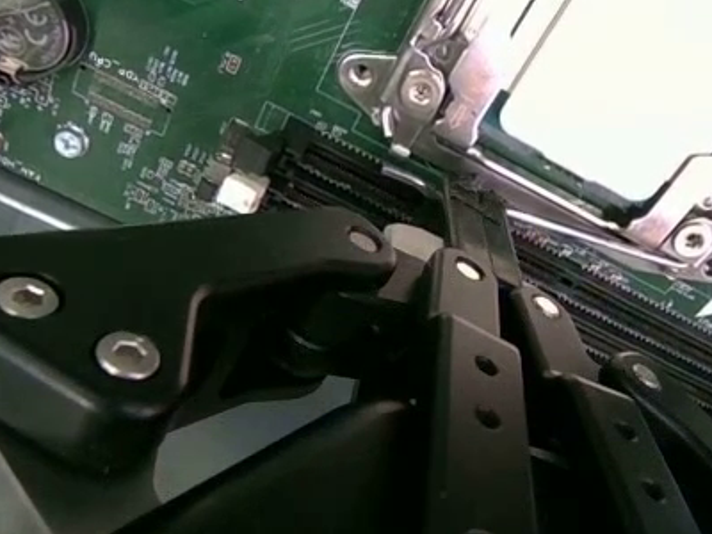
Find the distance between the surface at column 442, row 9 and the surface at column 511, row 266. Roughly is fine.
2 inches
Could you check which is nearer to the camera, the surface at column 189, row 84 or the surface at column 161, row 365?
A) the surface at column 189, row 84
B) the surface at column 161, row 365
B
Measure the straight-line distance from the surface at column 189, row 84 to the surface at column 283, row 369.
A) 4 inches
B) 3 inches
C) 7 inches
B
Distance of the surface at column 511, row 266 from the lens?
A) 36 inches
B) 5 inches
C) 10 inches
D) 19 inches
B
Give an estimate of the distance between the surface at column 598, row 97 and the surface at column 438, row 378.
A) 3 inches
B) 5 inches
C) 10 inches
A
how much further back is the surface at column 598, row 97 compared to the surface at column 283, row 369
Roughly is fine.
1 inch
